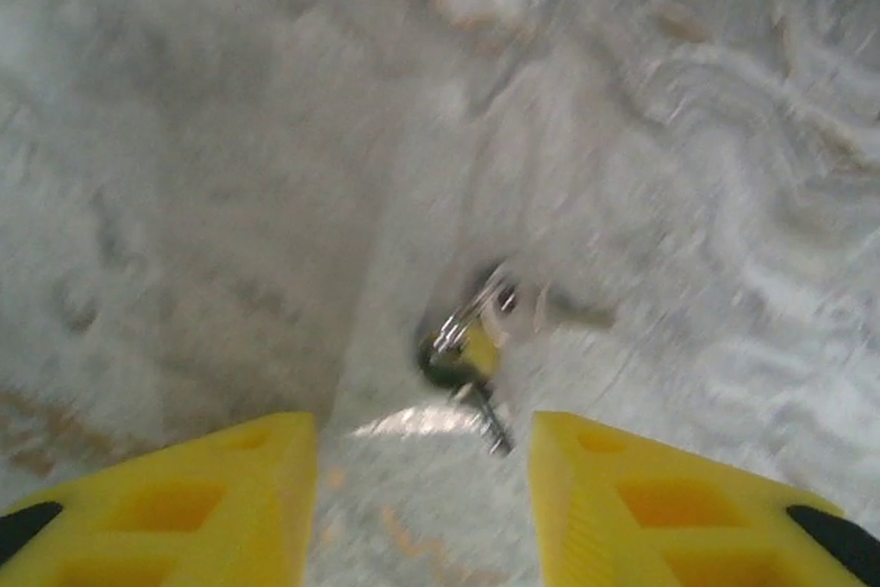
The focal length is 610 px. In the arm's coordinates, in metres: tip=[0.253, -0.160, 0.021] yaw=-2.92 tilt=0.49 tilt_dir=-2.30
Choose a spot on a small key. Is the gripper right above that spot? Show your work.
Small key: at (467, 352)
Spot straight below the gripper: (400, 419)
Gap right in the image ≈ 0.012 m
Gap up in the image ≈ 0.011 m
Image right, in the arm's axes = (cos(yaw), sin(yaw)) = (cos(-2.92), sin(-2.92)) = (-0.976, -0.220)
Image up, in the arm's axes = (-sin(yaw), cos(yaw)) = (0.220, -0.976)
Move = gap right × image right + gap up × image up = 0.012 × (-0.976, -0.220) + 0.011 × (0.220, -0.976) = (-0.009, -0.013) m
New position = tip + move = (0.253, -0.160) + (-0.009, -0.013) = (0.244, -0.173) m
Distance to move = √((-0.009)² + (-0.013)²) = 0.016 m
Lined up (within 0.02 m)? 0.016 < 0.02, so yes
